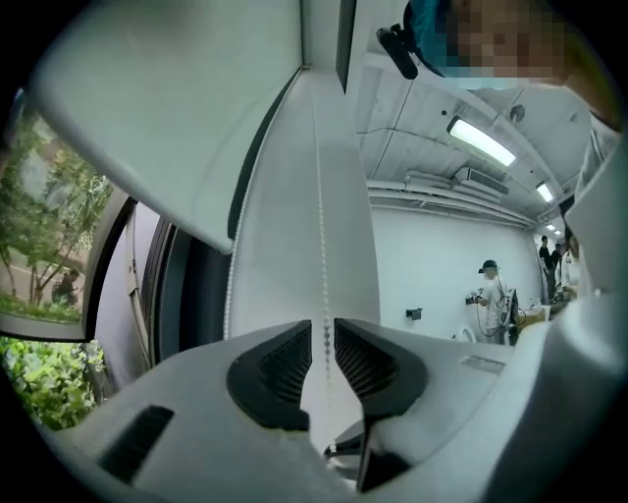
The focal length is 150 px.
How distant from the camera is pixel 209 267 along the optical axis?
180 millimetres

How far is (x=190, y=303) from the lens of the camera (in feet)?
0.533

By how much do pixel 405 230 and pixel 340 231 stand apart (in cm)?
208.6

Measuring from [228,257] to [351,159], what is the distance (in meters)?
0.301

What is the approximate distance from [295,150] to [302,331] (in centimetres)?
34.6

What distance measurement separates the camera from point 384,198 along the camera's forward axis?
1897mm

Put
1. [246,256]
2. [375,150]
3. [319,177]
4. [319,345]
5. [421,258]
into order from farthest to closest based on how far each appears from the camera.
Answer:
[421,258] → [375,150] → [319,177] → [246,256] → [319,345]

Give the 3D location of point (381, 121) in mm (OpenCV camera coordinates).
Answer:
(643, -1289, 1118)

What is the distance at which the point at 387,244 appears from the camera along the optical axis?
1839 millimetres

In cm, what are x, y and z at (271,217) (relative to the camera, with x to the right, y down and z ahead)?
(-7.7, -5.8, 24.4)

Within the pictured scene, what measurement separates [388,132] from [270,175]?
1683 millimetres

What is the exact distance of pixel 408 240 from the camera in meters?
1.860

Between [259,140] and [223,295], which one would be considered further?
[259,140]

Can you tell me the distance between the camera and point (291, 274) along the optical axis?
0.712 feet

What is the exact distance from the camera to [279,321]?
197mm

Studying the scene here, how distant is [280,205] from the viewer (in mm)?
251

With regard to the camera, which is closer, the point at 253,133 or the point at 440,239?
the point at 253,133
